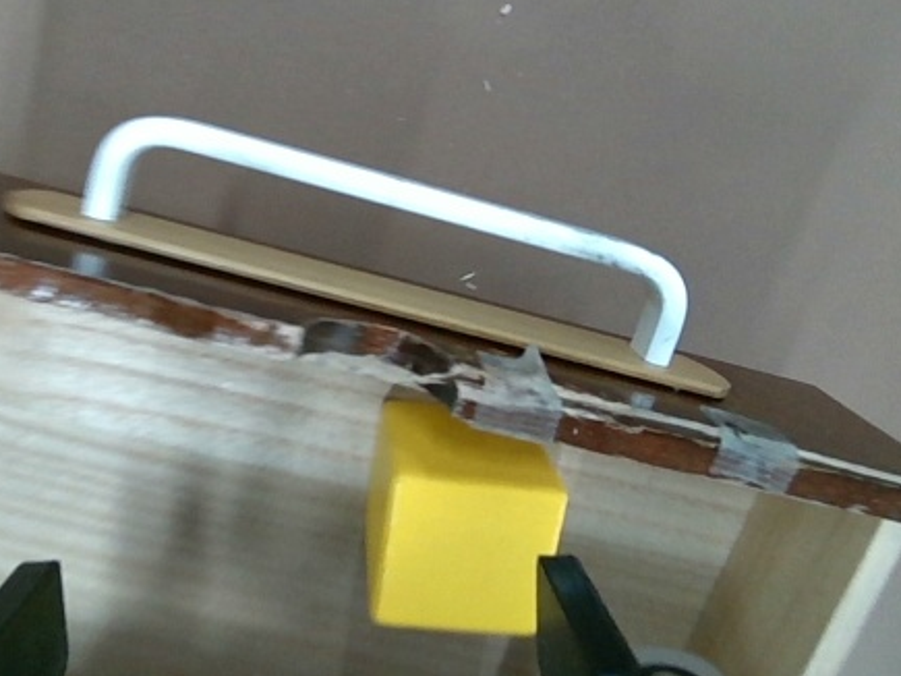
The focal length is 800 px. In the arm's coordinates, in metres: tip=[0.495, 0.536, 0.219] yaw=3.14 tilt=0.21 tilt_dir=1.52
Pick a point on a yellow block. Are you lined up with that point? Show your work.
Yellow block: at (467, 504)
Where the gripper would land: (319, 378)
Offset right in the picture ~ 0.041 m
Offset up in the picture ~ -0.015 m
Picture right, in the arm's axes = (cos(yaw), sin(yaw)) = (cos(3.14), sin(3.14)) = (-1.000, 0.002)
Picture up, in the arm's axes = (-sin(yaw), cos(yaw)) = (-0.002, -1.000)
Move = offset right * picture right + offset up * picture up = 0.041 * (-1.000, 0.002) + (-0.015) * (-0.002, -1.000) = (-0.041, 0.015) m
New position = tip + move = (0.495, 0.536) + (-0.041, 0.015) = (0.454, 0.551) m
Distance to move = sqrt((-0.041)**2 + 0.015**2) = 0.044 m
Lined up (within 0.02 m)? 0.044 >= 0.02, so no
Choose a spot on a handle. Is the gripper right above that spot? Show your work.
Handle: at (661, 324)
Where the gripper would land: (319, 378)
Offset right in the picture ~ 0.095 m
Offset up in the picture ~ 0.027 m
Picture right, in the arm's axes = (cos(yaw), sin(yaw)) = (cos(3.14), sin(3.14)) = (-1.000, 0.002)
Picture up, in the arm's axes = (-sin(yaw), cos(yaw)) = (-0.002, -1.000)
Move = offset right * picture right + offset up * picture up = 0.095 * (-1.000, 0.002) + 0.027 * (-0.002, -1.000) = (-0.095, -0.027) m
New position = tip + move = (0.495, 0.536) + (-0.095, -0.027) = (0.400, 0.509) m
Distance to move = sqrt((-0.095)**2 + (-0.027)**2) = 0.099 m
Lined up (within 0.02 m)? 0.099 >= 0.02, so no
